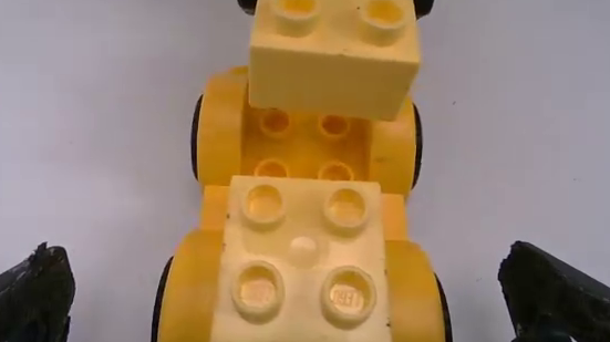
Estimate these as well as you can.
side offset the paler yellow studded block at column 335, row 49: right: 1.0 cm
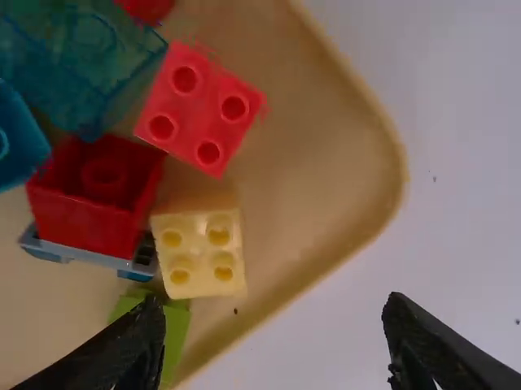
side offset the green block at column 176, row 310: left: 4.1 cm
